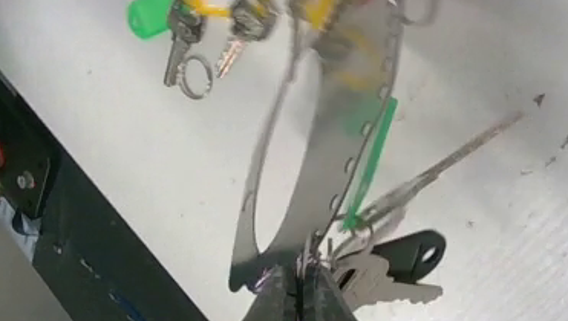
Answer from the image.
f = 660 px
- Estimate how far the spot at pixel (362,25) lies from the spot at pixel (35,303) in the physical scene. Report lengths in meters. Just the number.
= 0.399
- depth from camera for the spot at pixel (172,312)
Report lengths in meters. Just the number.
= 0.425
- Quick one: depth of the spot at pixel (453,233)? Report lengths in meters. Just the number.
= 0.281
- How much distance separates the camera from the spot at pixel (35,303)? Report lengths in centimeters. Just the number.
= 54.5
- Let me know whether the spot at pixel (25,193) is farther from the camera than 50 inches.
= Nope.
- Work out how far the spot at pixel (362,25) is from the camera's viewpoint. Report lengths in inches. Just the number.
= 10.9
